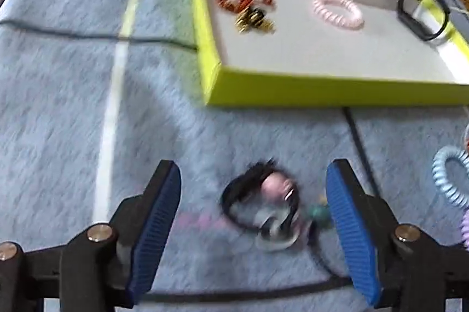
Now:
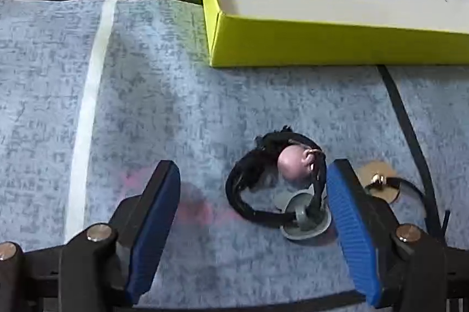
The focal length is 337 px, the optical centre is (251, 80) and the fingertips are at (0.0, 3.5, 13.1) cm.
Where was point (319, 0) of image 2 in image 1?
[296, 51]
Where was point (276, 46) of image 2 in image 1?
[258, 91]
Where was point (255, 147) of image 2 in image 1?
[244, 172]
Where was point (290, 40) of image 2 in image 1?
[270, 86]
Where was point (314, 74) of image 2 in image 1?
[289, 113]
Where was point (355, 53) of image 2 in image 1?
[324, 97]
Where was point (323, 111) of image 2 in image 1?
[295, 144]
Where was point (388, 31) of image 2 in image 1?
[352, 79]
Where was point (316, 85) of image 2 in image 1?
[290, 123]
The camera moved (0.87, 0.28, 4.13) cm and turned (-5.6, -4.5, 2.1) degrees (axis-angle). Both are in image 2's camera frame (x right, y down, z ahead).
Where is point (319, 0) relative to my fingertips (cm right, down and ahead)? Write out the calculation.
Same point in image 1: (296, 51)
Lens distortion: too large to triangulate
Depth by eye ~ 21.3 cm
Right of the camera ~ 4.5 cm
Down from the camera ~ -5.3 cm
Offset = (right, down, depth) - fingertips = (4.5, -5.3, 21.3) - (0.0, 3.5, 13.1) = (4.5, -8.8, 8.2) cm
Between the fingers? no
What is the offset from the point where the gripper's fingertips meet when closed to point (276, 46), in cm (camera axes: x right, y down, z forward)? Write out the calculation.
Same point in image 1: (258, 91)
Lens distortion: too large to triangulate
Depth by eye ~ 15.7 cm
Right of the camera = (x - centre x) * depth / focal length = (276 - 251) * 15.7 / 337 = 1.2 cm
Down from the camera = (y - centre y) * depth / focal length = (46 - 80) * 15.7 / 337 = -1.6 cm
Offset = (right, down, depth) - fingertips = (1.2, -1.6, 15.7) - (0.0, 3.5, 13.1) = (1.2, -5.1, 2.6) cm
Between the fingers? no
